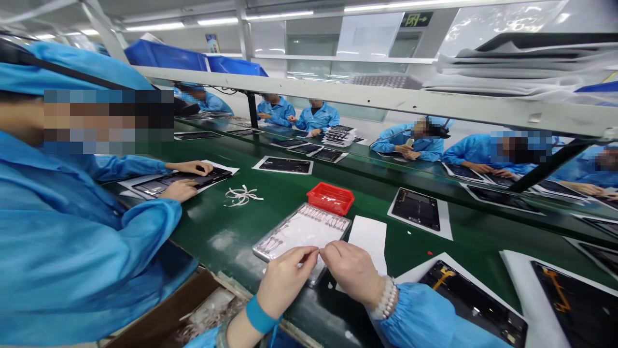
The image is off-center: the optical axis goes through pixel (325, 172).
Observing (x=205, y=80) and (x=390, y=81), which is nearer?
(x=390, y=81)

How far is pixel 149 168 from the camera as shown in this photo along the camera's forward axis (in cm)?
54.5

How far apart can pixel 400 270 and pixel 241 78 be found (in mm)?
821

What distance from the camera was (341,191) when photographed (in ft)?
1.76

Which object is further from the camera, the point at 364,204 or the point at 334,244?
the point at 364,204

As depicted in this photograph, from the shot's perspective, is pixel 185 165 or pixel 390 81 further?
pixel 185 165

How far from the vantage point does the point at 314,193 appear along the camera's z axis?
560mm

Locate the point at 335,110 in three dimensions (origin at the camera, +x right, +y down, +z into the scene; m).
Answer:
(0.098, -0.839, 1.537)

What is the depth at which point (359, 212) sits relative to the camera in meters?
0.50

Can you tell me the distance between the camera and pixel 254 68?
21.95 inches

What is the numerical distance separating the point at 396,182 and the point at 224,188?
2.604 ft

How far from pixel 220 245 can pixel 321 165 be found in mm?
608

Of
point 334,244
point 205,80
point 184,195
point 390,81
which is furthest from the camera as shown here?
point 205,80

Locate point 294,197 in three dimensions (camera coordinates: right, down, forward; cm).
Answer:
(-11.9, 12.4, 55.9)

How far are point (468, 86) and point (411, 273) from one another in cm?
51.9

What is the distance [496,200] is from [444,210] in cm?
42.2

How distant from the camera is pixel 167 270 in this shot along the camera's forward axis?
0.49 metres

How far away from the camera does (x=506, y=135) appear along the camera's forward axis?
1.22m

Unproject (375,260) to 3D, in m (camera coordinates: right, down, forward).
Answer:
(0.113, 0.269, 0.346)

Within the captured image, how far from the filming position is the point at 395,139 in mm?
1244

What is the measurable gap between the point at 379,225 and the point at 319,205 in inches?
7.67

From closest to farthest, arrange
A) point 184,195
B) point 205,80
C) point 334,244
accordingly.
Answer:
point 334,244
point 184,195
point 205,80

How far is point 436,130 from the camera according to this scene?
1026mm
